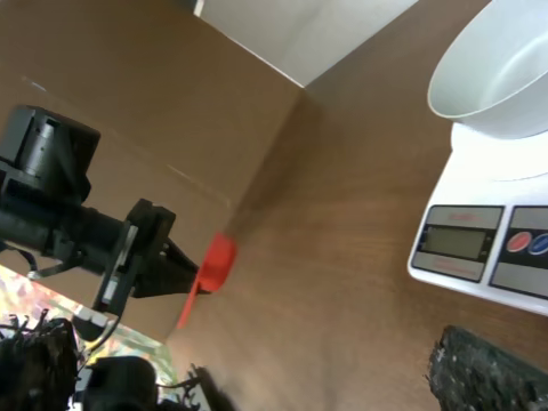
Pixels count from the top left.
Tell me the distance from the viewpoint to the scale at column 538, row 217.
23.0 cm
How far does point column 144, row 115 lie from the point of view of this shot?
94.6 cm
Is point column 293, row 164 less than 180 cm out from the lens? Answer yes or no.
yes
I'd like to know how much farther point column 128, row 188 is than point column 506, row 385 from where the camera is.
85.2 cm
